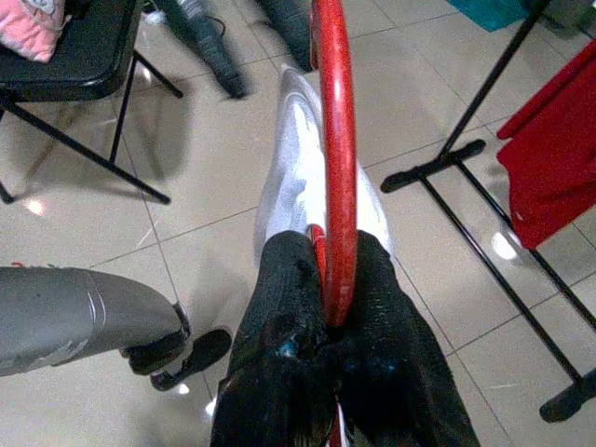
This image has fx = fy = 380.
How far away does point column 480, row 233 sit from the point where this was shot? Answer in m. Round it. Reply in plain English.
The picture puts point column 480, row 233 at a depth of 1.02 metres.

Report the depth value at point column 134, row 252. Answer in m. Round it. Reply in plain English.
The camera depth at point column 134, row 252 is 0.95 metres.

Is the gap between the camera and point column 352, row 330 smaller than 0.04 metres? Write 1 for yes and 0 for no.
0

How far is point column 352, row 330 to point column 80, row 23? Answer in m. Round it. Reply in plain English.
The real-world distance between point column 352, row 330 and point column 80, row 23 is approximately 0.96 metres.

